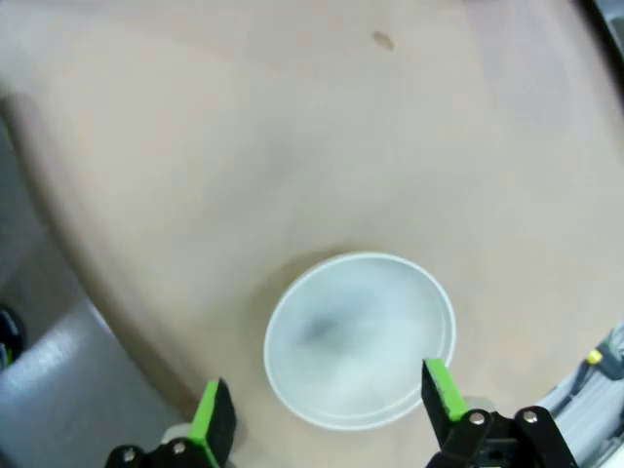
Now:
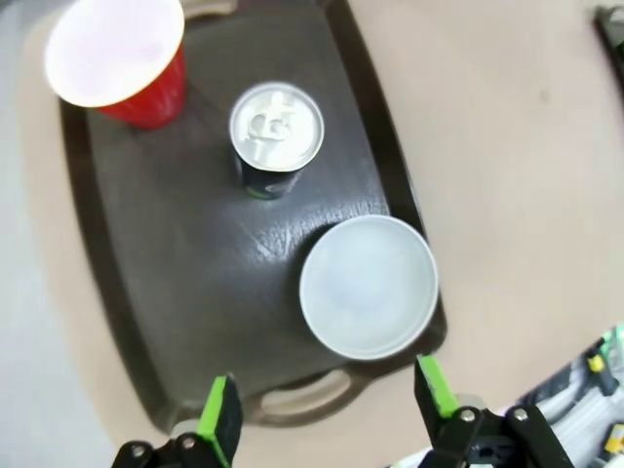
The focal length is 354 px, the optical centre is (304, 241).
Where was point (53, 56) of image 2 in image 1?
out of view
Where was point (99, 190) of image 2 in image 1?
out of view
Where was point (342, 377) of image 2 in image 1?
out of view
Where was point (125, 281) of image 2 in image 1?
out of view
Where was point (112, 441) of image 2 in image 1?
out of view
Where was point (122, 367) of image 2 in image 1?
out of view
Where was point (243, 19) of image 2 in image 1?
out of view
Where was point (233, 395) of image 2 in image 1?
on the gripper
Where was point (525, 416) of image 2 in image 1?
on the gripper
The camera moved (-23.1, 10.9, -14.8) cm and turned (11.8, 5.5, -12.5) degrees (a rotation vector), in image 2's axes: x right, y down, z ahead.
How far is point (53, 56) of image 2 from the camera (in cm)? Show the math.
In image 1: out of view, so can't triangulate
Depth ~ 14.6 cm
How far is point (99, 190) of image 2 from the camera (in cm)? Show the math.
In image 1: out of view, so can't triangulate
Depth ~ 26.6 cm
